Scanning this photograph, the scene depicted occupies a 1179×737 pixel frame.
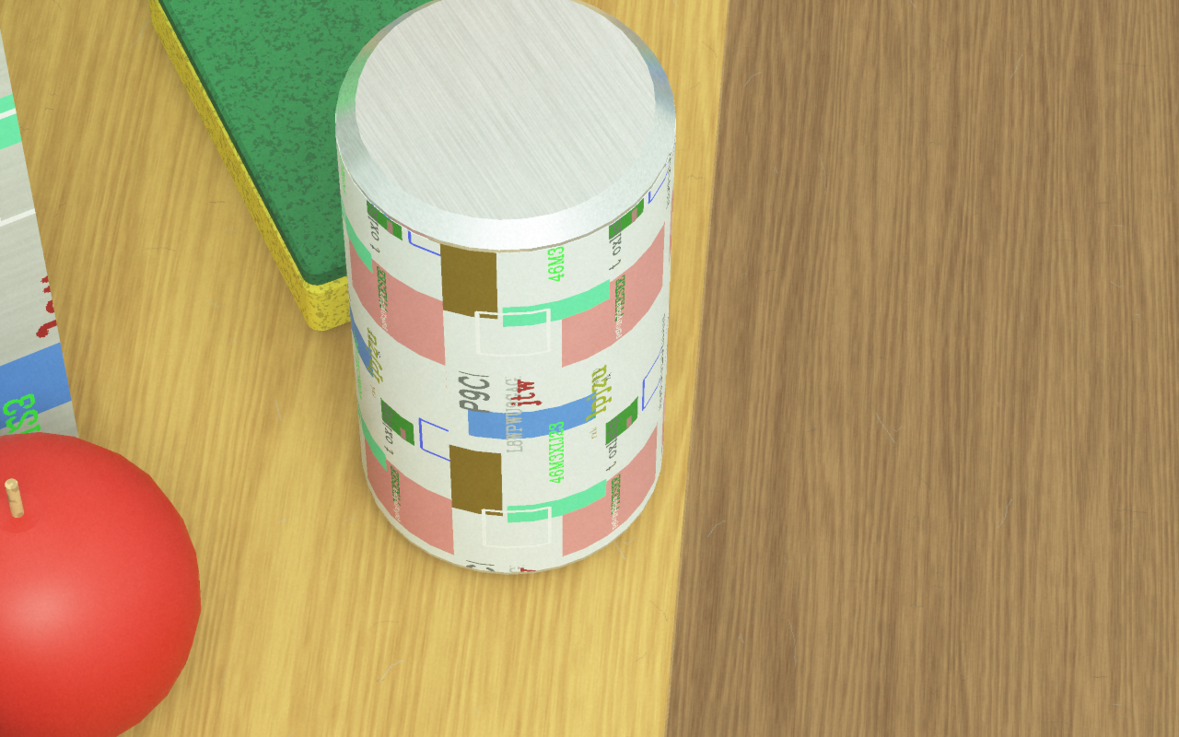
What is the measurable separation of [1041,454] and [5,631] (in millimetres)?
1184

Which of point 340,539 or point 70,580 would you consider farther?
point 340,539

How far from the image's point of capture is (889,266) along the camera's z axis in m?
1.91

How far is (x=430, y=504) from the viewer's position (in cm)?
75.9

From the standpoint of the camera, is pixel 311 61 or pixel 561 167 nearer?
pixel 561 167

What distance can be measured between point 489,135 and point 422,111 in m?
0.01

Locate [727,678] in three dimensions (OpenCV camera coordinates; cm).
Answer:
(6.7, 15.1, 176.0)

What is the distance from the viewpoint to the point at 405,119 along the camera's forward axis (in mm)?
694

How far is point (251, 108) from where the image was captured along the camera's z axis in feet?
2.70

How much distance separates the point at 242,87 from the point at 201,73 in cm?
1.1

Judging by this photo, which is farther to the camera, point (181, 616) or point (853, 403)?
point (853, 403)

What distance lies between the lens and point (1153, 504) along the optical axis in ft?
5.97

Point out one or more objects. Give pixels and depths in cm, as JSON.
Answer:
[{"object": "can", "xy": [508, 276], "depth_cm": 68.8}]

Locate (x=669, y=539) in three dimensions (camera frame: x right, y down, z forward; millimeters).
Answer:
(17, 37, 784)

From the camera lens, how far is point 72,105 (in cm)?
85.4

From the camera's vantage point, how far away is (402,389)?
0.73 metres

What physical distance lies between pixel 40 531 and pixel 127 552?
0.02m

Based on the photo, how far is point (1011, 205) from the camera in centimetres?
193.2
